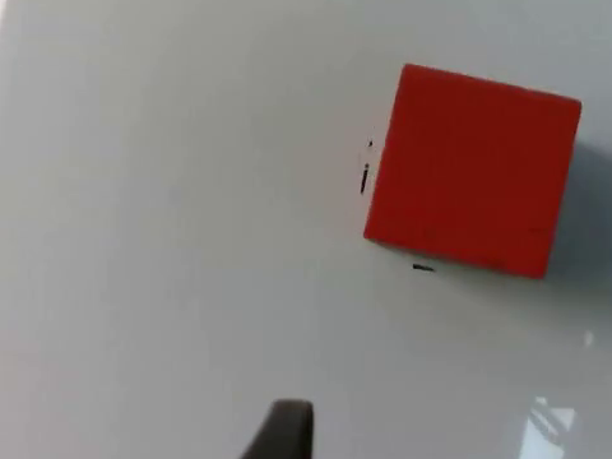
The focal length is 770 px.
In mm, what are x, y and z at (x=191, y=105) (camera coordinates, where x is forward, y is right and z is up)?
(273, -39, 43)

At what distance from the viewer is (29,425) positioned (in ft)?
0.893

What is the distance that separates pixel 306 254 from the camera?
263mm

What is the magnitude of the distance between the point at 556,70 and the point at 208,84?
0.118 m

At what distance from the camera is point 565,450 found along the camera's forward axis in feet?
0.807

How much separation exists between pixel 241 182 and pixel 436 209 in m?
0.087

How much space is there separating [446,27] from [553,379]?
122 millimetres

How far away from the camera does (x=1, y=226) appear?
0.279 meters

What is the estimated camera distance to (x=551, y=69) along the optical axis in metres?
0.257

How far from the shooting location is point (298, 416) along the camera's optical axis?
10.8 cm

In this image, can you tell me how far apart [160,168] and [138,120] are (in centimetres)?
1.9

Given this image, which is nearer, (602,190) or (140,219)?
(602,190)

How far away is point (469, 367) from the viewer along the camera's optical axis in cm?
25.2

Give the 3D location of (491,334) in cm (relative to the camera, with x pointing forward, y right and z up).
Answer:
(25.2, 6.1, -3.5)

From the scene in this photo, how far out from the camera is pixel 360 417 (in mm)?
256

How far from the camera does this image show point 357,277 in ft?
0.852

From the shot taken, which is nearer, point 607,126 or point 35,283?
point 607,126

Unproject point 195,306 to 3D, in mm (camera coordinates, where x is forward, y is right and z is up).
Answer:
(267, -38, -26)

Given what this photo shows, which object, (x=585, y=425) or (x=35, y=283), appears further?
(x=35, y=283)

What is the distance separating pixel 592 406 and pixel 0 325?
0.661 ft

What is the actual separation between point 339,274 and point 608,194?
0.092 m
